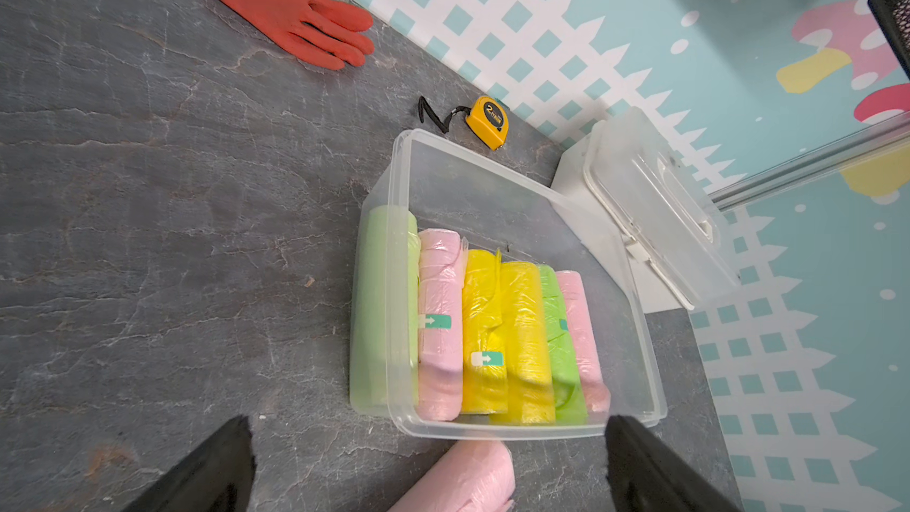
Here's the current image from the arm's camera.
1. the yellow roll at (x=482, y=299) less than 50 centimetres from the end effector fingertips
yes
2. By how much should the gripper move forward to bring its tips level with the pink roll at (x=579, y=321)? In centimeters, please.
24 centimetres forward.
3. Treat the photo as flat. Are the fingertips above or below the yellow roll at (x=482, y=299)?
In the photo, the fingertips are below the yellow roll at (x=482, y=299).
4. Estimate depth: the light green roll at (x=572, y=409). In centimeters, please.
32 centimetres from the camera.
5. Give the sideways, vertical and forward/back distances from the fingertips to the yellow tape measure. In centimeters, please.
That's 8 centimetres right, 1 centimetre up and 42 centimetres forward.
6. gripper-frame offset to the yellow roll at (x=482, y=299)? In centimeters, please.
The hand-frame displacement from the fingertips to the yellow roll at (x=482, y=299) is 5 centimetres right, 9 centimetres down and 19 centimetres forward.
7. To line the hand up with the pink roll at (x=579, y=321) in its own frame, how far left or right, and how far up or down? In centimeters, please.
The in-plane displacement from the gripper axis to the pink roll at (x=579, y=321) amounts to 17 centimetres right and 16 centimetres down.
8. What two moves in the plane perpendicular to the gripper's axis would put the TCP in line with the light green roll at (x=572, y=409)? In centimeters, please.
Aligning the claw with the light green roll at (x=572, y=409) in gripper coordinates takes 13 centimetres right and 19 centimetres down.
